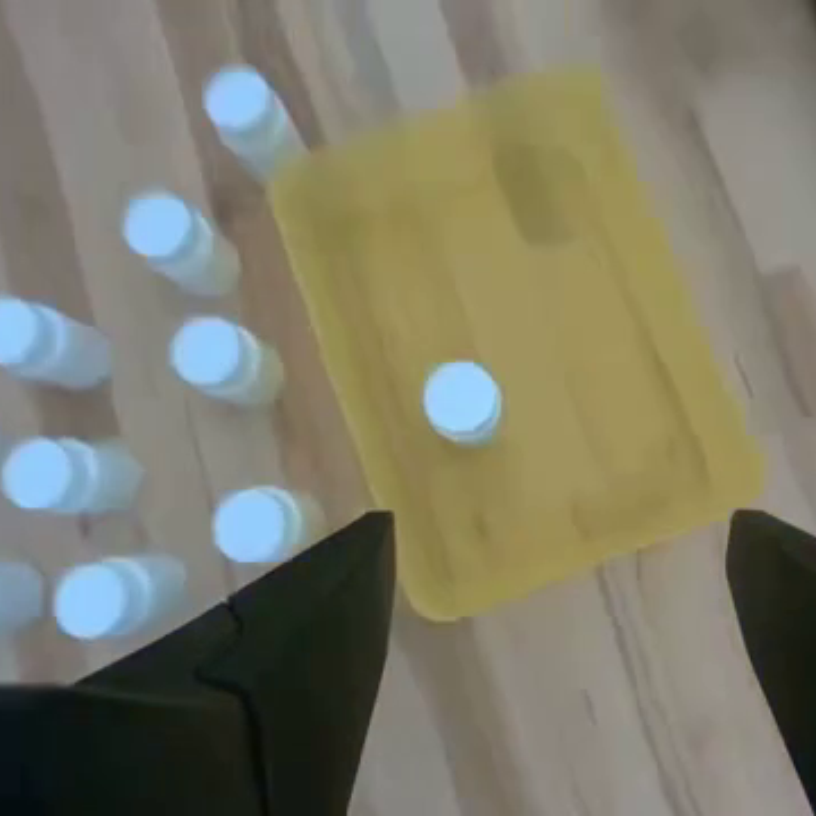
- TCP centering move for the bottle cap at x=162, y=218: left 7.2 inches / up 0.6 inches
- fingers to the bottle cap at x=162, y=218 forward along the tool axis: 11.7 inches
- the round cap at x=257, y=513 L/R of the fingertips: left
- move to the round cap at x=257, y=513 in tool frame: left 5.0 inches / down 4.6 inches / forward 8.8 inches
